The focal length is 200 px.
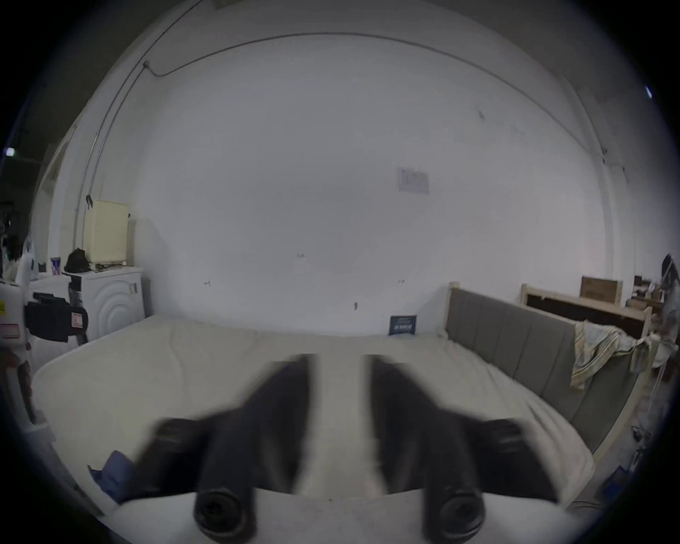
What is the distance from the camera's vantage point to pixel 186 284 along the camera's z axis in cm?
114.5

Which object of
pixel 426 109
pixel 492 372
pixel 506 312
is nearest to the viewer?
pixel 492 372

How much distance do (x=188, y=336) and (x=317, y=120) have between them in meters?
1.538

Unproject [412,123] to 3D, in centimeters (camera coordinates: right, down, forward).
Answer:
(51.2, -105.9, 111.4)

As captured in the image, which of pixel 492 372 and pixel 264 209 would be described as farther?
pixel 264 209

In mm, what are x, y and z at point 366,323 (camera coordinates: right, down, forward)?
(160, 315, 1202)

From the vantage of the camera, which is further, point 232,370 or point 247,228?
point 247,228

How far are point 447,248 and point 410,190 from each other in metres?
0.446

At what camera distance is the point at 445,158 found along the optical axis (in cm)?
114.3

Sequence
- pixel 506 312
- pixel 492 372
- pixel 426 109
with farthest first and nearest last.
pixel 426 109
pixel 506 312
pixel 492 372

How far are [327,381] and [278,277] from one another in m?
0.695

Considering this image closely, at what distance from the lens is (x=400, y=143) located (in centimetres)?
112.7

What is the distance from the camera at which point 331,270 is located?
117.4cm

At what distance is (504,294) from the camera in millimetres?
1234

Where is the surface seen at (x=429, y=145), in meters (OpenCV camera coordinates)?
(0.626, -0.888, 1.132)

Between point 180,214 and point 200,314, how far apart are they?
728mm

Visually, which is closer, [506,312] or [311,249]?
[506,312]

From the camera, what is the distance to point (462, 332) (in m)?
0.923

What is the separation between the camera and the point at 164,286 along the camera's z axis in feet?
3.742

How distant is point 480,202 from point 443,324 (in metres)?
0.918

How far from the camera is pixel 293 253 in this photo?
1.159 meters

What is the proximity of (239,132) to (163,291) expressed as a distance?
1302 mm

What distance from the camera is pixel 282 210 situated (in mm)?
1140
